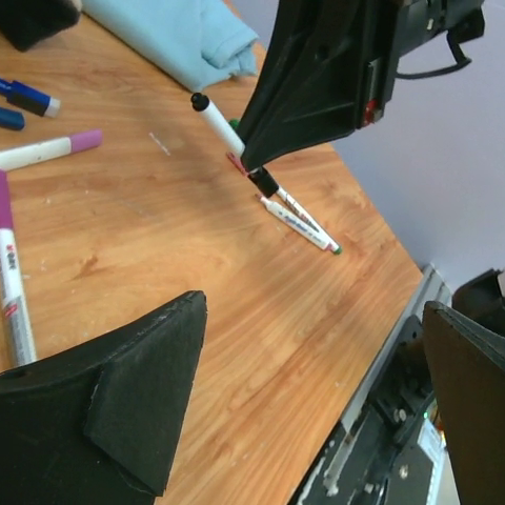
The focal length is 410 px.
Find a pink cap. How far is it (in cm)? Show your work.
Location: (84, 141)
Opposite edges: (71, 144), (101, 137)
Size in pixels = sqrt((101 - 71)^2 + (144 - 137)^2) = 31 px
Actual size ≈ 2.3 cm
Distance from the camera = focal length * actual size / size in pixels = 410 * 2.3 / 31 = 30.4 cm
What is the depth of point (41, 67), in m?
0.317
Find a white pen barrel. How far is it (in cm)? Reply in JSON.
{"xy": [12, 295], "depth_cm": 21.1}
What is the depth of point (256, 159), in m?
0.255
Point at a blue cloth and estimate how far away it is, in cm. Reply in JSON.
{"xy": [195, 39], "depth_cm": 46.7}
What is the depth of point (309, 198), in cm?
53.7
